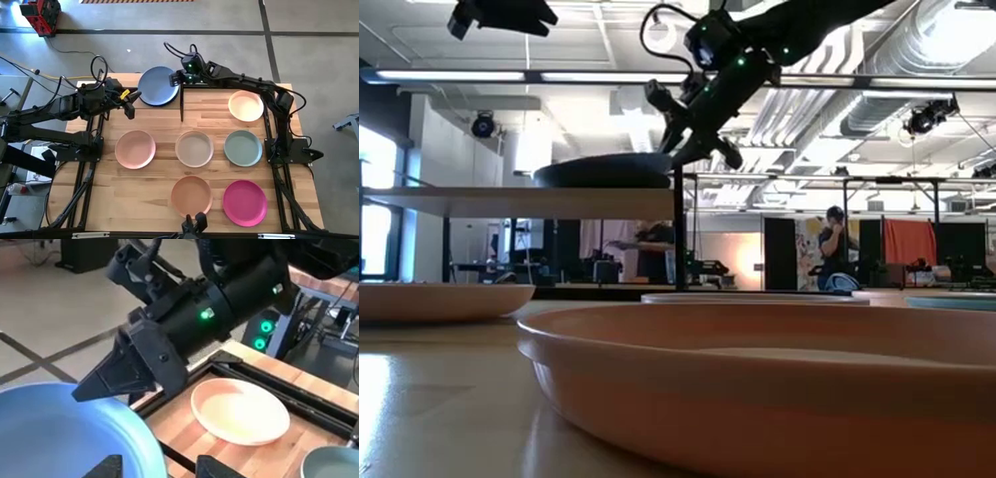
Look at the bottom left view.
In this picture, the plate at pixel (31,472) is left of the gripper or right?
Left
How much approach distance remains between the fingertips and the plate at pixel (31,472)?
182 millimeters
